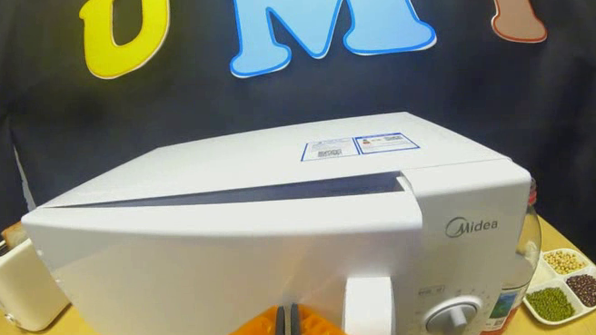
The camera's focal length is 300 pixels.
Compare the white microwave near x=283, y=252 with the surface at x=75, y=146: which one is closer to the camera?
white microwave near x=283, y=252
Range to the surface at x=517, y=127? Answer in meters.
0.433
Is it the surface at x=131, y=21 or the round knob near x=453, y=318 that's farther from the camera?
surface at x=131, y=21
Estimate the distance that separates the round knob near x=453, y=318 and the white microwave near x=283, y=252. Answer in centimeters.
12.3
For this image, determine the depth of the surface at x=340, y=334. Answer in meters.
0.103
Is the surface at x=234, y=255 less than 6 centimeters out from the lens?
No
